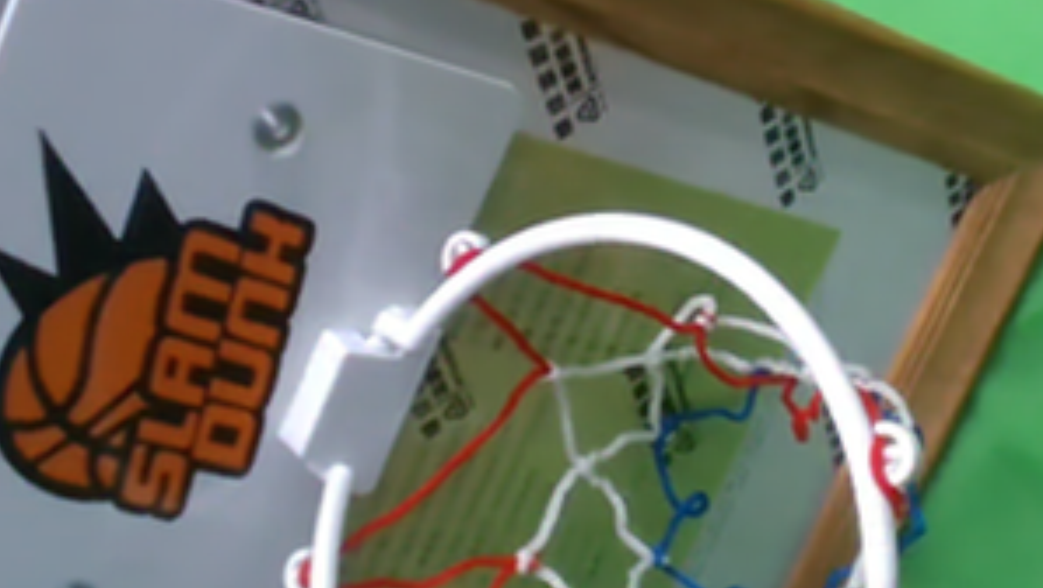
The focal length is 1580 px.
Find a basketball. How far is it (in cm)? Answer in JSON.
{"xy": [71, 404], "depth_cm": 32.7}
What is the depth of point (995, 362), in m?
0.501
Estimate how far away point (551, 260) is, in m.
0.383
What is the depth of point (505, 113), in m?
0.365
